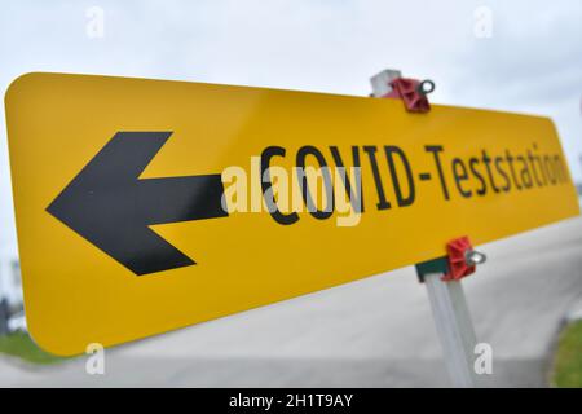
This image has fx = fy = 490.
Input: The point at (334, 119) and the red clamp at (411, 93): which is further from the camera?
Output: red clamp at (411, 93)
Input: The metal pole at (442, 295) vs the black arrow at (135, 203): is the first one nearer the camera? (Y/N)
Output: N
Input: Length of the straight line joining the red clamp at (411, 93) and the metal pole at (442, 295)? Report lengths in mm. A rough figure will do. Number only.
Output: 359
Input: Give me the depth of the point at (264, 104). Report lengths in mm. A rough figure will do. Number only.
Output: 700
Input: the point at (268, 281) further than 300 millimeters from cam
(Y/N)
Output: Y
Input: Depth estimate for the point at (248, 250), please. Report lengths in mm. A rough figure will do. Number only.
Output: 628
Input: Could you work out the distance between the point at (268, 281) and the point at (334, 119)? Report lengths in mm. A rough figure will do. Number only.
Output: 279
